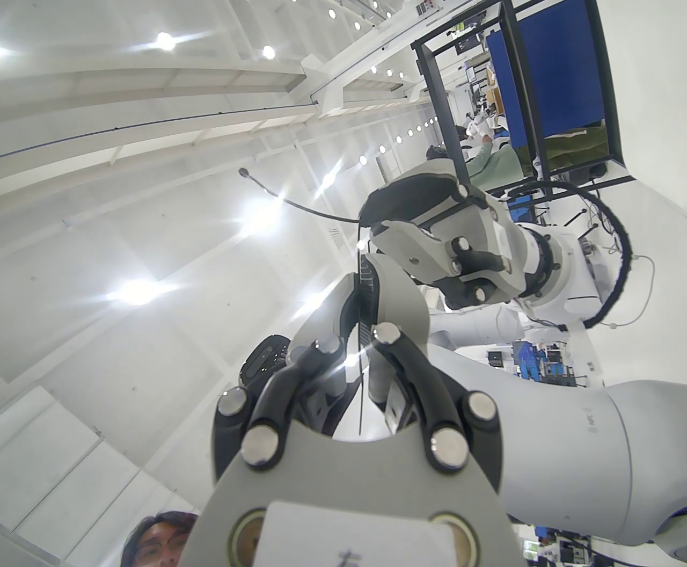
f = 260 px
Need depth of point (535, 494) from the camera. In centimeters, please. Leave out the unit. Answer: 32.0
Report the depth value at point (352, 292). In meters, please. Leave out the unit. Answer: 0.115
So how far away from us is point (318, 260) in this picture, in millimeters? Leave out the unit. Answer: 5014
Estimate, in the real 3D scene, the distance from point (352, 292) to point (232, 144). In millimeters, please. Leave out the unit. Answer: 5125
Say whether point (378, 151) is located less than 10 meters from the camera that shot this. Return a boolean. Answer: True
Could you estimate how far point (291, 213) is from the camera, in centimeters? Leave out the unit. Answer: 478.7
